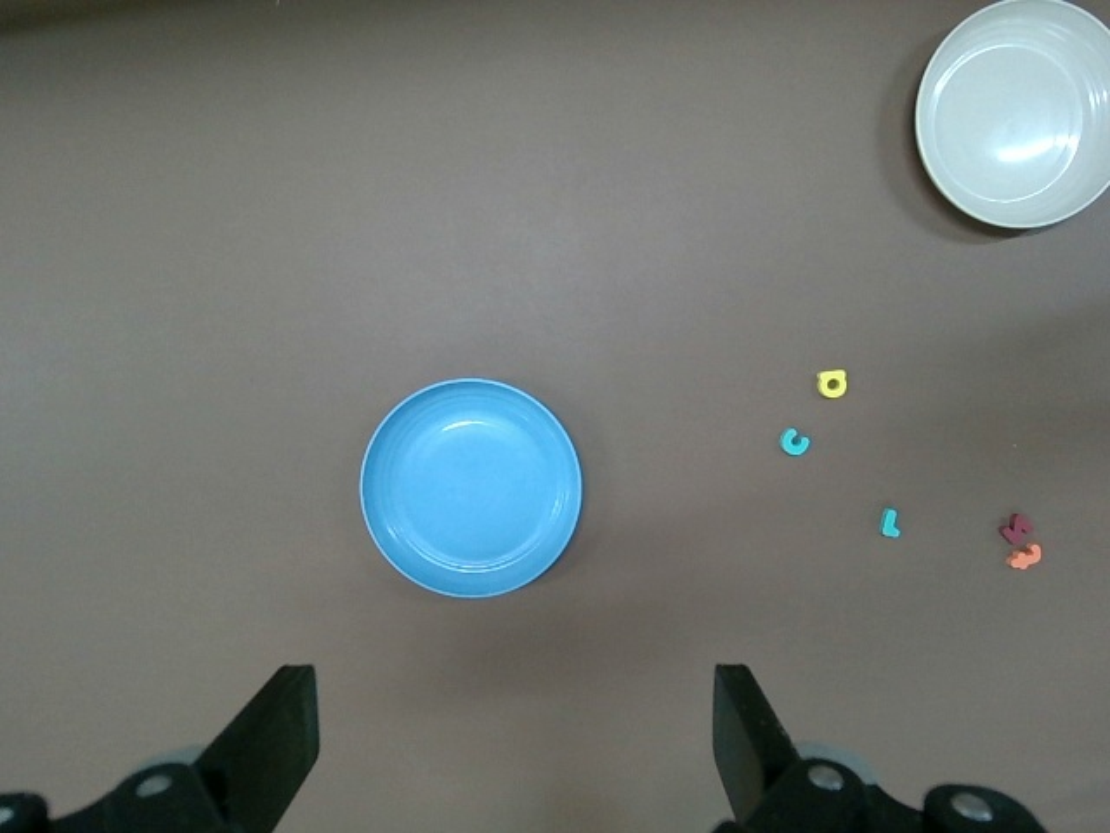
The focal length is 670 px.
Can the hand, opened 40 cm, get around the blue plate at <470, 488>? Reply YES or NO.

YES.

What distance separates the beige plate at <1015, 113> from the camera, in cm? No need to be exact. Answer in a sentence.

From the lens, the beige plate at <1015, 113> is about 60 cm away.

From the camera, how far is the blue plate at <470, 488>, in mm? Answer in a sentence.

The distance from the camera to the blue plate at <470, 488> is 619 mm.

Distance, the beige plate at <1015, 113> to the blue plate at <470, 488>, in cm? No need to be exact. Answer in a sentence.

The actual distance between the beige plate at <1015, 113> and the blue plate at <470, 488> is close to 60 cm.

